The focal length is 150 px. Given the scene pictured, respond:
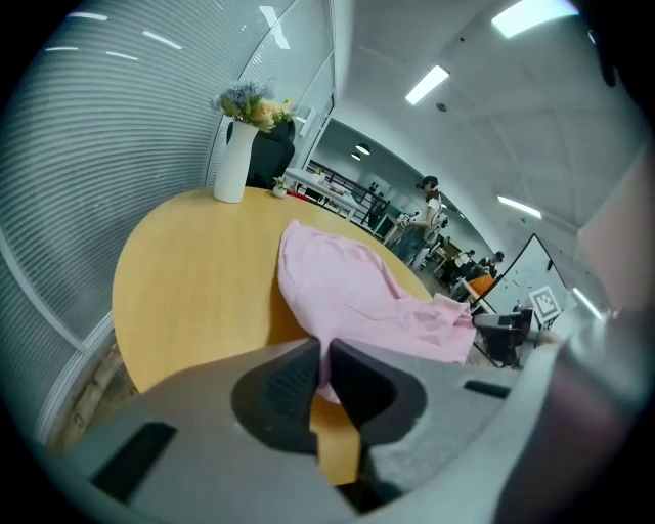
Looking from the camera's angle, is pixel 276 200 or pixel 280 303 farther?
pixel 276 200

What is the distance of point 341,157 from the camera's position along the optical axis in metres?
3.834

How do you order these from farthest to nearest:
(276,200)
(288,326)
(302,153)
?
(302,153) → (276,200) → (288,326)

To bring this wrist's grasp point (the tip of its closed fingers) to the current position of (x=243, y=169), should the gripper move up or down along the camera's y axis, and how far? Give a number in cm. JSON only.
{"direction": "up", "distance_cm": 33.3}

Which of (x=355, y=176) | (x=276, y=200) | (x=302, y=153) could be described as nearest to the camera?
(x=276, y=200)

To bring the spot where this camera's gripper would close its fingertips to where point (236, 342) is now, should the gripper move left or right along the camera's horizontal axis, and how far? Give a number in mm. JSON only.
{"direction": "left", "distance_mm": 112}

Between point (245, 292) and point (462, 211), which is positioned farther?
point (462, 211)

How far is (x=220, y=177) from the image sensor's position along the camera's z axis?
0.371 m

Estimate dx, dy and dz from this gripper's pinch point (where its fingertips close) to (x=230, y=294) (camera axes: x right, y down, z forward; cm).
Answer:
(-14.5, -0.6, 9.3)

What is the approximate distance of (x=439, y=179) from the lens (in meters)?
3.171

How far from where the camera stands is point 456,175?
296.7 cm

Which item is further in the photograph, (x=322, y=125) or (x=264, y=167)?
(x=322, y=125)

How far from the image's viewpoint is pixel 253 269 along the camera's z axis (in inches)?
10.31

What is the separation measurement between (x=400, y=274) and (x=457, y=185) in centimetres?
460.0

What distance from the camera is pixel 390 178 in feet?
13.248

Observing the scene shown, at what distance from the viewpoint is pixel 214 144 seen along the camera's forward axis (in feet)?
2.290

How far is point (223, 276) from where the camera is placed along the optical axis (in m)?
0.219

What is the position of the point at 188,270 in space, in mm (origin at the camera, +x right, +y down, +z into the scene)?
(-209, 14, 192)

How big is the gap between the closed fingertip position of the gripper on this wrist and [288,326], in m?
0.122

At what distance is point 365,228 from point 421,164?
88.76 inches

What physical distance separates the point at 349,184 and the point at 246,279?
4458mm

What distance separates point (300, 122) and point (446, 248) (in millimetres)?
5319

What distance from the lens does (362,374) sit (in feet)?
0.235

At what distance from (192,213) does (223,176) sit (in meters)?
0.153

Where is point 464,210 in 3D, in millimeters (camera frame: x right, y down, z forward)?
(4027, -1489, 3430)

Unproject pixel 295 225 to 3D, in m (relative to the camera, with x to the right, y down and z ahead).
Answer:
(-0.085, -0.106, 0.439)

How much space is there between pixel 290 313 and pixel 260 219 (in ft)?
1.021
